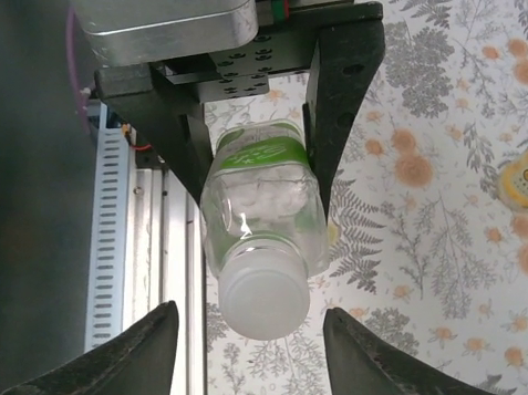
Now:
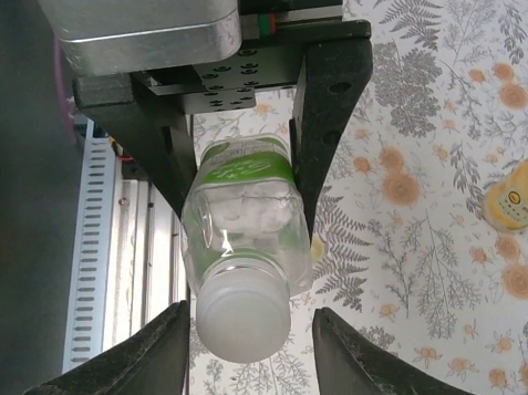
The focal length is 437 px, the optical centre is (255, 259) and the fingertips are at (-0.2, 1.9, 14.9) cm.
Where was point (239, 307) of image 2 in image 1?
[258, 283]
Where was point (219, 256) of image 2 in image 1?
[238, 238]
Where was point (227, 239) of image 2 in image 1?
[245, 222]
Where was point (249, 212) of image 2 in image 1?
[265, 197]
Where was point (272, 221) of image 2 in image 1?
[289, 205]
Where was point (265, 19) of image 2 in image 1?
[278, 5]
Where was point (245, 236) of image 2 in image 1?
[261, 220]
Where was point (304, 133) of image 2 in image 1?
[319, 116]
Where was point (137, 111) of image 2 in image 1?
[156, 100]
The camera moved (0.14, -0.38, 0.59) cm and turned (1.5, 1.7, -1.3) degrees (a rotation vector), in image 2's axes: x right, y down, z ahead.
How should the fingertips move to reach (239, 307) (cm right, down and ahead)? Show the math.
Match in image 1: (258, 283)
Lens distortion: small
Without the rotation = (258, 283) rotated by (-1.5, -1.7, 1.3) degrees = (244, 294)
Shift in y = 294 - 307 = -13 px
Pixels from centre = 294 - 259 = 35 px
Depth = (focal length · move down - pixels from centre · move ahead) / shift = (437 · (-0.38) - 35 · 0.59) / (-13) = (-166.06 - 20.65) / (-13) = -186.71 / (-13) = 14.4 cm
Right of the camera = (x - centre x) · depth / focal length = (239 - 255) · 14.4 / 437 = -0.5 cm
Down from the camera = (y - centre y) · depth / focal length = (307 - 259) · 14.4 / 437 = 1.6 cm
Offset = (right, down, depth) - fingertips = (-0.5, 1.6, 14.4) - (-0.2, 1.9, 14.9) = (-0.3, -0.3, -0.5) cm
Between the fingers? yes
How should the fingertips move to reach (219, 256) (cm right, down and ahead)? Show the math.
Match in image 1: (238, 238)
Lens distortion: small
Without the rotation = (238, 238) rotated by (-1.5, -1.7, 1.3) degrees = (225, 249)
Shift in y = 249 - 256 = -7 px, too small to triangulate
Estimated depth ≈ 16.9 cm
Right of the camera = (x - centre x) · depth / focal length = (219 - 255) · 16.9 / 437 = -1.4 cm
Down from the camera = (y - centre y) · depth / focal length = (256 - 259) · 16.9 / 437 = -0.1 cm
Offset = (right, down, depth) - fingertips = (-1.4, -0.1, 16.9) - (-0.2, 1.9, 14.9) = (-1.2, -2.0, 2.0) cm
Between the fingers? no
